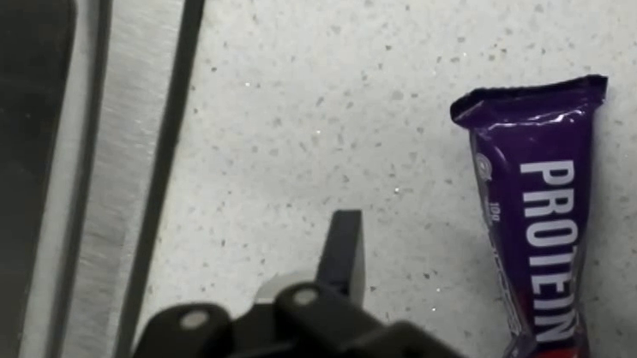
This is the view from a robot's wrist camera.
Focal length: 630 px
**Question:** Of pixel 540,209 and pixel 310,253, which lies nearer to the camera?
**Answer:** pixel 540,209

**Question:** Along the viewing direction, how far away is pixel 179,163? (Unit: millimeters) No need to be exact.
**Answer:** 248 mm

**Question:** What is the direct line distance between pixel 351,268 and pixel 590,128? (Unit: millimeters) No need to be exact.
**Answer:** 102 mm

**Question:** I need the actual distance from pixel 415,12 to pixel 540,209, not the on-screen one. (Unit: millimeters) No need to be exact.
**Answer:** 78 mm

**Question:** Are the camera and pixel 351,268 more than 90 mm apart?
**Answer:** yes

**Question:** Depth to pixel 269,33, please. (Unit: millimeters) No need to be exact.
**Answer:** 224 mm

**Question:** what is distance of pixel 590,128 to the camera
(Unit: millimeters) No need to be exact.
**Answer:** 187 mm

**Question:** Estimate the distance between the camera and pixel 415,12. (Unit: millimeters) No need to be exact.
**Answer:** 207 mm

